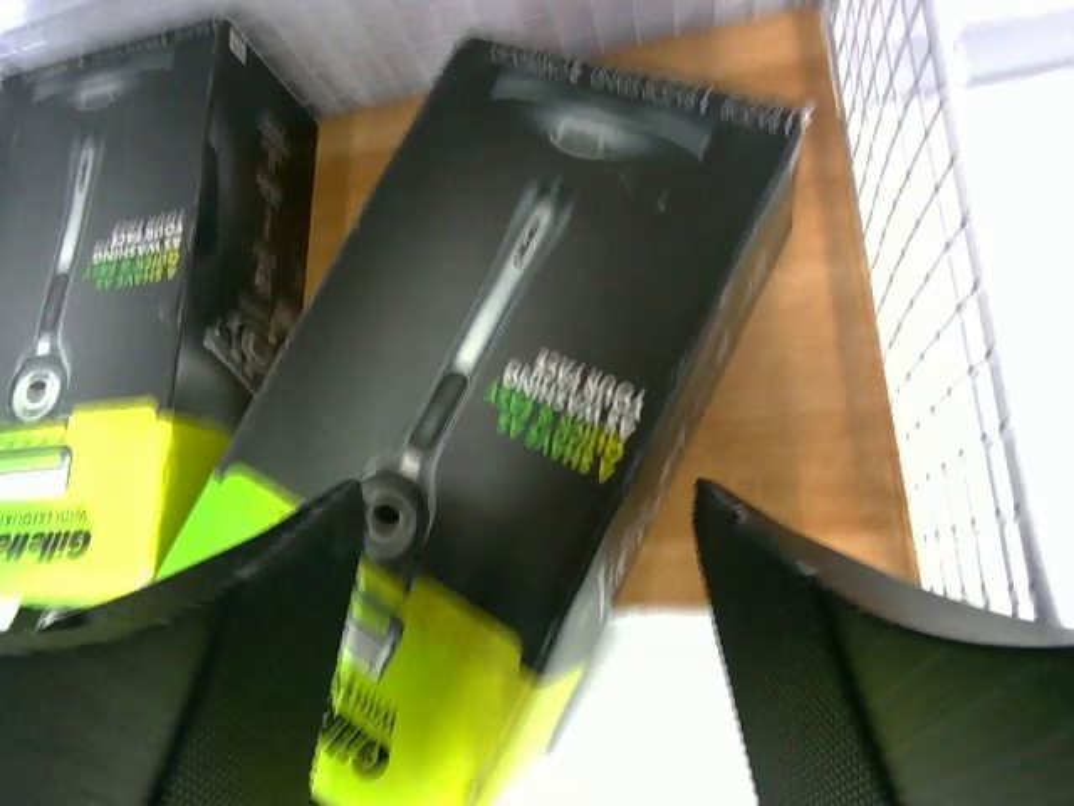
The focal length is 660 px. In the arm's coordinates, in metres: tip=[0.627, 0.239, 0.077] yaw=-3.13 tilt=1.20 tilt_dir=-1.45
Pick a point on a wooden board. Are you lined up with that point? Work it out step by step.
Wooden board: pixel (796, 435)
Spot straight below the gripper: (525, 496)
Offset right in the picture ≈ 0.065 m
Offset up in the picture ≈ 0.021 m
Picture right, in the arm's axes = (cos(yaw), sin(yaw)) = (cos(-3.13), sin(-3.13)) = (-1.000, -0.012)
Picture up, in the arm's axes = (-sin(yaw), cos(yaw)) = (0.012, -1.000)
Move = offset right * picture right + offset up * picture up = 0.065 * (-1.000, -0.012) + 0.021 * (0.012, -1.000) = (-0.065, -0.022) m
Target = tip + move = (0.627, 0.239) + (-0.065, -0.022) = (0.562, 0.217) m
Length of the move = sqrt((-0.065)^2 + (-0.022)^2) = 0.069 m
Lined up (within 0.02 m)? 0.069 >= 0.02, so no
